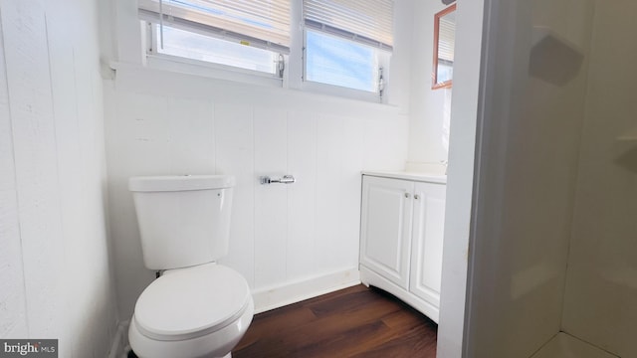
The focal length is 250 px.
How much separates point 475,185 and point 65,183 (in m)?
1.05

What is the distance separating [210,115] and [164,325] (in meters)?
0.94

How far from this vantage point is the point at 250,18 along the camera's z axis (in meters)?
1.35

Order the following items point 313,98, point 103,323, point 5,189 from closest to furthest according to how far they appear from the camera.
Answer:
1. point 5,189
2. point 103,323
3. point 313,98

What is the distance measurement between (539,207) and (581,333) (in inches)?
27.1

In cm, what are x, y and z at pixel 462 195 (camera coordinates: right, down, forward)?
(35, 4, 61)

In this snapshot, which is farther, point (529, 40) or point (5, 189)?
point (529, 40)

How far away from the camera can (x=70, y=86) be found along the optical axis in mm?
728

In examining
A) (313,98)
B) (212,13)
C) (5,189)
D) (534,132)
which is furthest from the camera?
(313,98)

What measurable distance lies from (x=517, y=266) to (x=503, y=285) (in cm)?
8

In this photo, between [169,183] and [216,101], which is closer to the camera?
[169,183]

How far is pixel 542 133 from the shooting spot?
701mm

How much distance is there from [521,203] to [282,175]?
3.66ft

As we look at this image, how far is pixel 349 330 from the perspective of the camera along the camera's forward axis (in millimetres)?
1292

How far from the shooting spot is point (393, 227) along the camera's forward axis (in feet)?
4.87

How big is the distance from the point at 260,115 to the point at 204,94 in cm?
29

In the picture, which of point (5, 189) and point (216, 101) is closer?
point (5, 189)

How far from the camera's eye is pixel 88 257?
2.73 ft

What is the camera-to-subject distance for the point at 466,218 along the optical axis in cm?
61

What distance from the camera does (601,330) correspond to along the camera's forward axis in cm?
98

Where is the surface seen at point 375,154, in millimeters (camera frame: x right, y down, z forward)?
(411, -175, 1802)

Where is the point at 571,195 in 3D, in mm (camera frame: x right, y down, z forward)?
(962, 62, 953)

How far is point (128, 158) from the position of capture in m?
1.14
